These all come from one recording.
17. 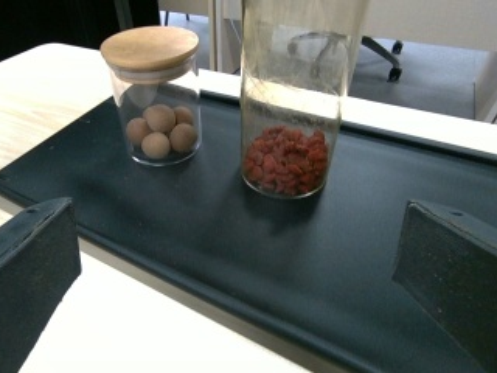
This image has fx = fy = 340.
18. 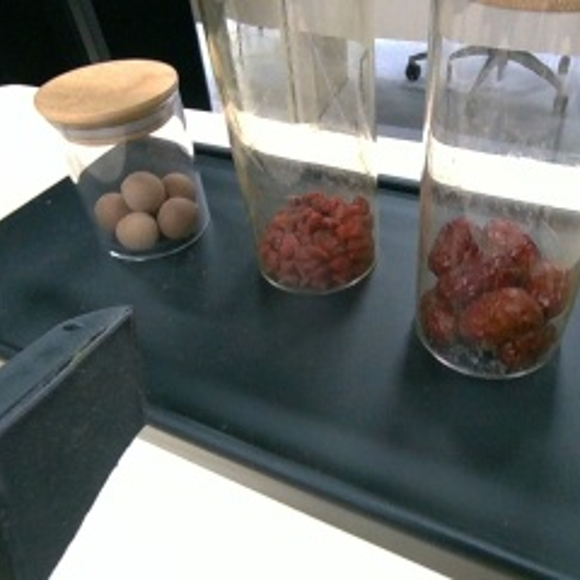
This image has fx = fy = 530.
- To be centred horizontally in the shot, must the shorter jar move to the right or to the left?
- Right
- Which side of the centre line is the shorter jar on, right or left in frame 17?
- Left
